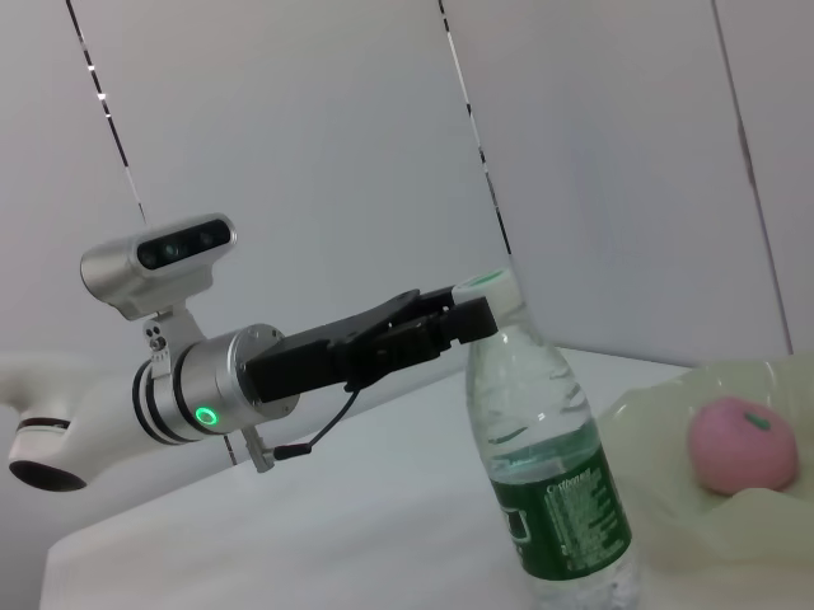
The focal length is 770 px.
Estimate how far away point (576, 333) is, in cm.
91.3
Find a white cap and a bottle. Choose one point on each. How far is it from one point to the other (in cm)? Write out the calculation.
White cap: pixel (499, 286), depth: about 36.7 cm
Bottle: pixel (538, 444), depth: about 37.1 cm
Offset across the image: about 7.8 cm
Depth offset = 37.1 - 36.7 = 0.4 cm
Straight-line distance = sqrt(offset across the image^2 + depth offset^2) = sqrt(7.8^2 + 0.4^2) = 7.8 cm
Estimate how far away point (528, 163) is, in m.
0.877
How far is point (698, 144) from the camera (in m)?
0.635
